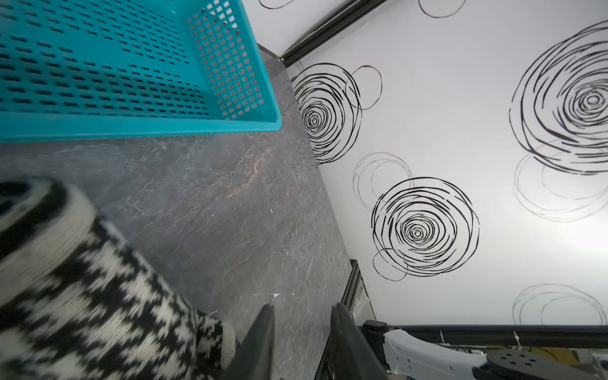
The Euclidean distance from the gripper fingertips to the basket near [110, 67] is 31.6 cm.
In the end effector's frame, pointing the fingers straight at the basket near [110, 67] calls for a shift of 21.5 cm left and 9.6 cm up.
